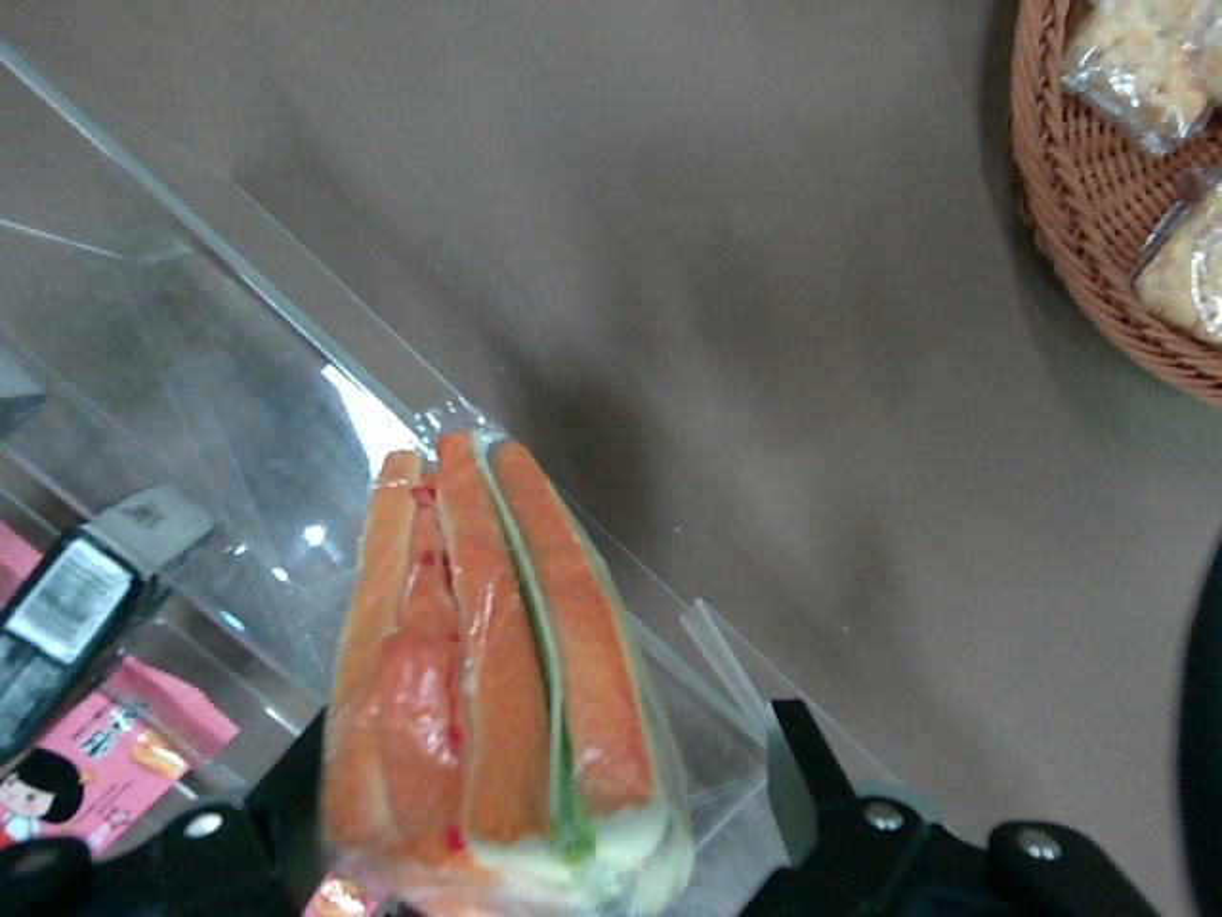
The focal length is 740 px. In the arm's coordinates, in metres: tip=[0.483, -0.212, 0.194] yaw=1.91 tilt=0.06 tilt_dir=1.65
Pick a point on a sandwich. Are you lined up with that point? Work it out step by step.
Sandwich: at (499, 686)
Where the gripper would land: (573, 712)
Offset right in the picture: about -0.011 m
Offset up in the picture: about 0.019 m
Picture right, in the arm's axes = (cos(yaw), sin(yaw)) = (cos(1.91), sin(1.91)) = (-0.333, 0.943)
Picture up, in the arm's axes = (-sin(yaw), cos(yaw)) = (-0.943, -0.333)
Move = offset right * picture right + offset up * picture up = -0.011 * (-0.333, 0.943) + 0.019 * (-0.943, -0.333) = (-0.014, -0.017) m
Target = tip + move = (0.483, -0.212) + (-0.014, -0.017) = (0.469, -0.229) m
Length of the move = sqrt((-0.014)^2 + (-0.017)^2) = 0.022 m
Lined up (within 0.02 m)? 0.022 >= 0.02, so no
